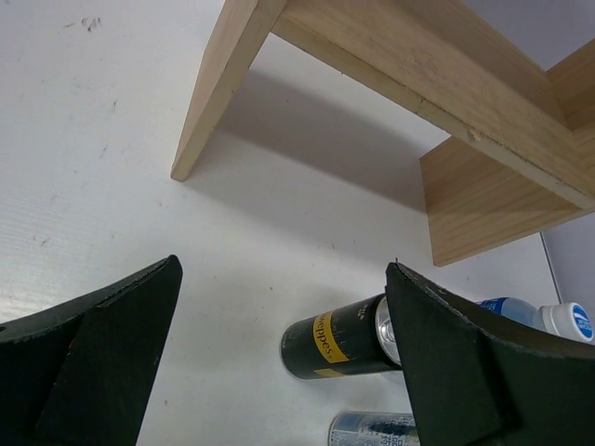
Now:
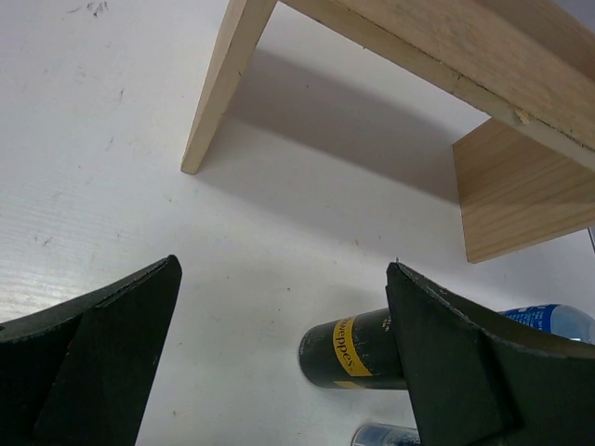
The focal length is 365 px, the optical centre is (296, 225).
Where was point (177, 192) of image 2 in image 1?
[167, 197]
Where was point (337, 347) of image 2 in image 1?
[317, 338]
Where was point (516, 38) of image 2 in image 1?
[470, 67]
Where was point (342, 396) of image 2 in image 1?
[321, 387]
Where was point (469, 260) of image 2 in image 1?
[435, 264]
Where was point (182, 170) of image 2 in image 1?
[172, 177]
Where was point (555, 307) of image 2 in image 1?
[505, 299]
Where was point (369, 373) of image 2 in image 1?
[346, 359]
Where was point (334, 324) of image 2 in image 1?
[313, 318]
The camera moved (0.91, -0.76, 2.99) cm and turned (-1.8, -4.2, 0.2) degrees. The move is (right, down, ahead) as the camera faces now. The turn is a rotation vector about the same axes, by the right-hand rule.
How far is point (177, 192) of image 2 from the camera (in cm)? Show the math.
In image 1: (167, 197)
Lens distortion: small
Corrected for the turn = (167, 197) rotated by (1.8, 4.2, -0.2) degrees = (196, 187)
Shift in x = 196 - 177 = 19 px
Pixels from centre = 196 - 296 = -100 px
Depth = (focal length * move right - pixels from centre * move ahead) / shift = (365 * 0.91 - (-100) * 2.99) / 19 = (332.15 - (-299)) / 19 = 631.15 / 19 = 33.2 cm
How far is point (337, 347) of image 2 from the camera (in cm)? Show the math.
In image 1: (317, 338)
Lens distortion: small
Corrected for the turn = (317, 338) rotated by (1.8, 4.2, -0.2) degrees = (344, 326)
Shift in y = 326 - 347 = -21 px
Pixels from centre = 326 - 225 = 101 px
Depth = (focal length * move down - pixels from centre * move ahead) / shift = (365 * (-0.76) - 101 * 2.99) / (-21) = (-277.4 - 301.99) / (-21) = -579.39 / (-21) = 27.6 cm
